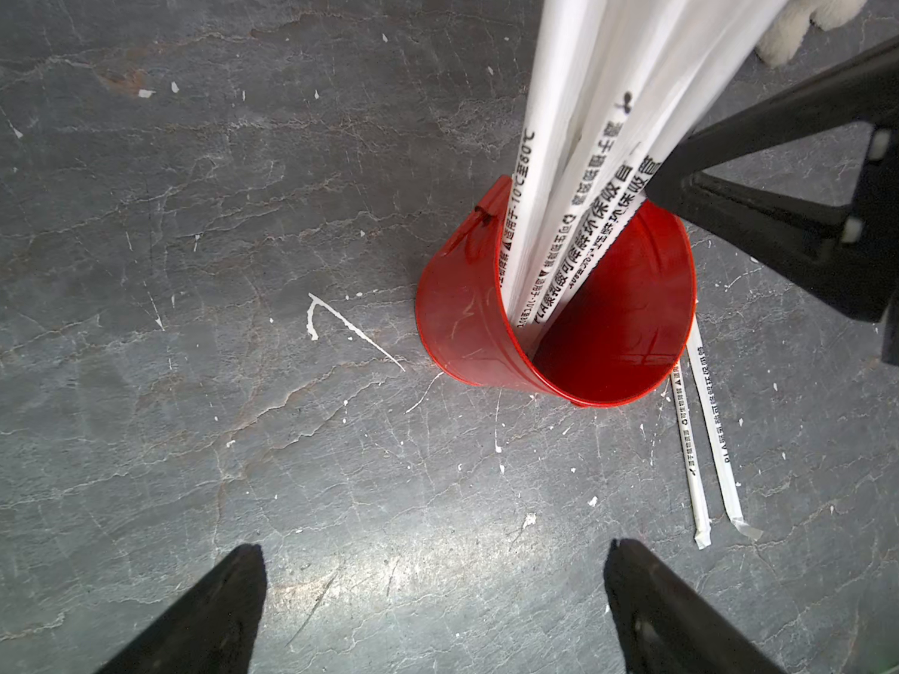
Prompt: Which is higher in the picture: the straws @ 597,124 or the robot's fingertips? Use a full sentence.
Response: In the picture, the straws @ 597,124 appears higher than the robot's fingertips.

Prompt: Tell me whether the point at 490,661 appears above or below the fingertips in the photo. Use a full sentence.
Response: The point at 490,661 appears below the fingertips in the photo.

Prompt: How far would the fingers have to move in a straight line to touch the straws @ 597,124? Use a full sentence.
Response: The straight-line distance between the gripper tips and the straws @ 597,124 is 11 cm.

